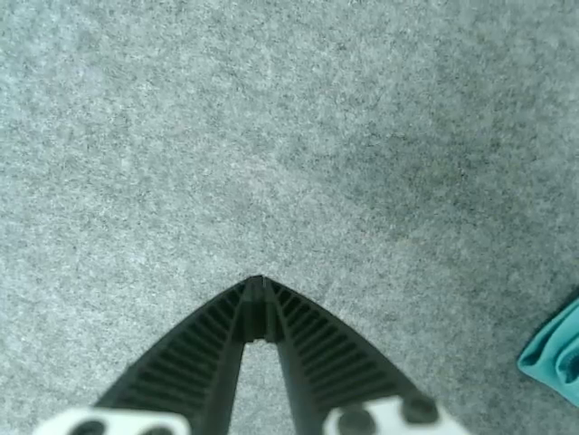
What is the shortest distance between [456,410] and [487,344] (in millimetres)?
46

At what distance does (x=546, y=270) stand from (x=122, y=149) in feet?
0.848

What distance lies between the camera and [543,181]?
0.237 meters

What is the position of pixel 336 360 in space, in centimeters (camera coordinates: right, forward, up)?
(1.1, 9.2, -3.2)

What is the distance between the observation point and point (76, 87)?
23.3cm

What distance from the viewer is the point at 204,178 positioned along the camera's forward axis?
23.8cm

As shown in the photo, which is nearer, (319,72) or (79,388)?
(319,72)

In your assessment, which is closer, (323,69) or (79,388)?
(323,69)

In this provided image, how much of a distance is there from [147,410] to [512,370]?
0.244 metres

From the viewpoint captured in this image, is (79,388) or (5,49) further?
(79,388)

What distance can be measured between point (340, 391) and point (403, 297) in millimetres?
172

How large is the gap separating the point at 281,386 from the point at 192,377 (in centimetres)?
17.9

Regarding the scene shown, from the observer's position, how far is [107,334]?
25.0cm

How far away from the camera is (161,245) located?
0.798 feet

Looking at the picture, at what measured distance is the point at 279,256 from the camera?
24.3 cm

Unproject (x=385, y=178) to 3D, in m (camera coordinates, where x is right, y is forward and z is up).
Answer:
(0.056, 0.235, 0.023)

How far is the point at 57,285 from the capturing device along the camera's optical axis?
9.73 inches

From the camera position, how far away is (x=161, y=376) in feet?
0.285

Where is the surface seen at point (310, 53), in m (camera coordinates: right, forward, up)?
(0.013, 0.230, 0.093)

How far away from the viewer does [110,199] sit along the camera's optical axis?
0.241 m

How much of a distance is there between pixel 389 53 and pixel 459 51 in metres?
0.038
